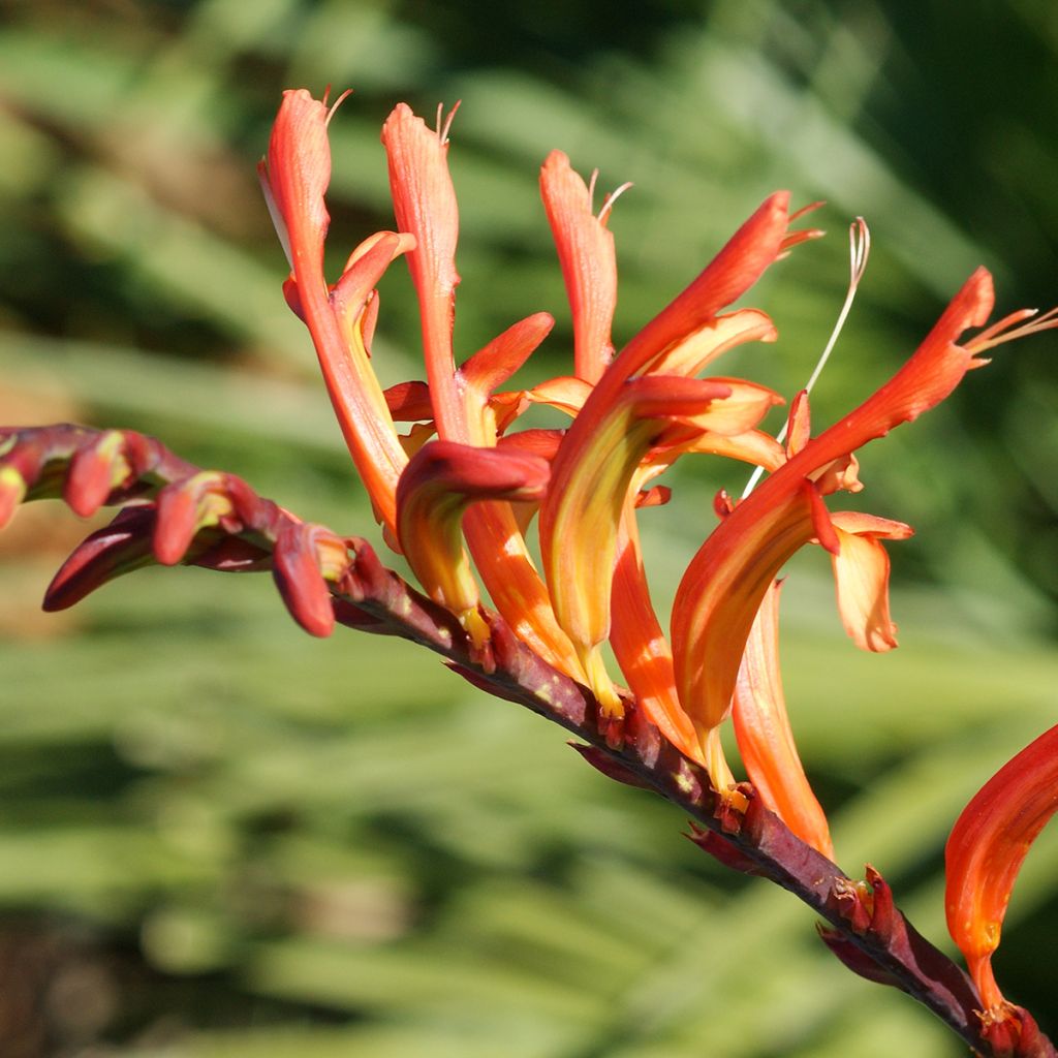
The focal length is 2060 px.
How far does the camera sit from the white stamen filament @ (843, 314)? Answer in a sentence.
Along the camera's viewing axis, the white stamen filament @ (843, 314) is 19.5 centimeters out.
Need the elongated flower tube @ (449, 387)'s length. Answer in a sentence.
Judging from the image, the elongated flower tube @ (449, 387) is about 4.9 centimeters long.
